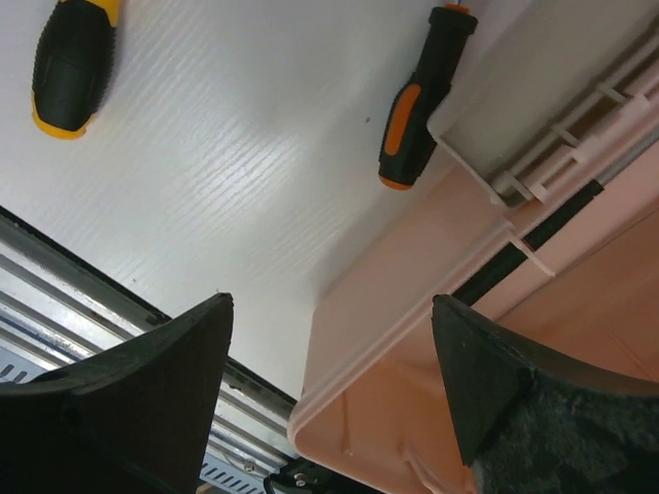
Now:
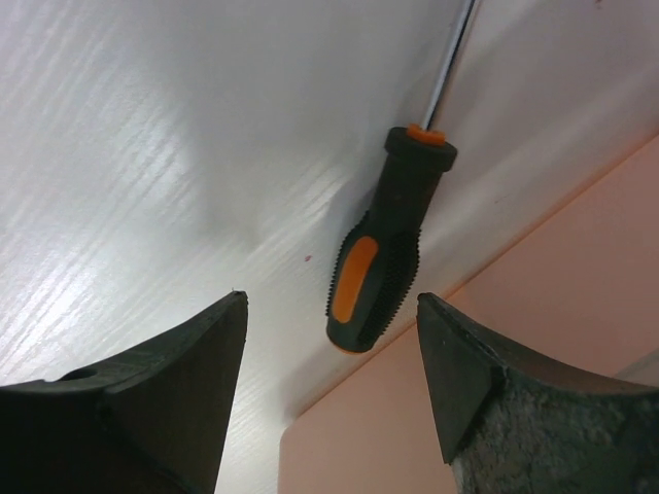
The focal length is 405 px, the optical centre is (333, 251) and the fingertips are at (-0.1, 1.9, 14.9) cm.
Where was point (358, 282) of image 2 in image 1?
[406, 117]
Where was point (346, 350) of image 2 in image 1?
[393, 182]
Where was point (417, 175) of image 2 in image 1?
[450, 34]
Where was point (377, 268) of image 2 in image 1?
[419, 105]
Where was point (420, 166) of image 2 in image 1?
[453, 27]
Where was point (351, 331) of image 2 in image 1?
[398, 161]
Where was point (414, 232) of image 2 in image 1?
[447, 80]
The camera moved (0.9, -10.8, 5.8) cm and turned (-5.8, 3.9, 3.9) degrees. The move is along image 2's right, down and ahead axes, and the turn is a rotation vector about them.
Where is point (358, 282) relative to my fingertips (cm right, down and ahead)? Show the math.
In image 1: (406, 117)
Lens distortion: small
Without the rotation = (406, 117) rotated by (5.8, -3.9, -3.9) degrees = (369, 67)
Shift in y = 67 - 282 = -215 px
Pixels from centre = 67 - 251 = -184 px
Depth = (focal length * move down - pixels from centre * move ahead) / shift = (405 * (-10.8) - (-184) * 5.8) / (-215) = (-4374 - (-1067.2)) / (-215) = -3306.8 / (-215) = 15.4 cm
Right of the camera = (x - centre x) * depth / focal length = (358 - 333) * 15.4 / 405 = 1.0 cm
Down from the camera = (y - centre y) * depth / focal length = (282 - 251) * 15.4 / 405 = 1.2 cm
From the fingertips = (right, down, depth) - fingertips = (1.0, 1.2, 15.4) - (-0.1, 1.9, 14.9) = (1.1, -0.7, 0.5) cm
Between the fingers? maybe
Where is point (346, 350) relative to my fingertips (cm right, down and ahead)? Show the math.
In image 1: (393, 182)
Lens distortion: small
Without the rotation = (393, 182) rotated by (5.8, -3.9, -3.9) degrees = (360, 137)
Shift in y = 137 - 350 = -213 px
Pixels from centre = 137 - 251 = -114 px
Depth = (focal length * move down - pixels from centre * move ahead) / shift = (405 * (-10.8) - (-114) * 5.8) / (-213) = (-4374 - (-661.2)) / (-213) = -3712.8 / (-213) = 17.4 cm
Right of the camera = (x - centre x) * depth / focal length = (346 - 333) * 17.4 / 405 = 0.6 cm
Down from the camera = (y - centre y) * depth / focal length = (350 - 251) * 17.4 / 405 = 4.3 cm
From the fingertips = (right, down, depth) - fingertips = (0.6, 4.3, 17.4) - (-0.1, 1.9, 14.9) = (0.7, 2.4, 2.5) cm
Between the fingers? no
